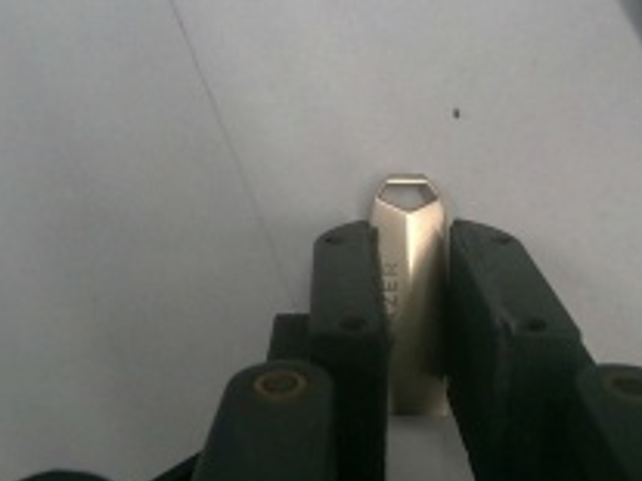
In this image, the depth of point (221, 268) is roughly 11 cm.
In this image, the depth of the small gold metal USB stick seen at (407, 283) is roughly 9 cm.
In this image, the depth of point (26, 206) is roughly 12 cm.
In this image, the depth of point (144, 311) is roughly 11 cm.
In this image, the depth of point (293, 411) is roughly 7 cm.
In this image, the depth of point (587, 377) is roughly 7 cm.
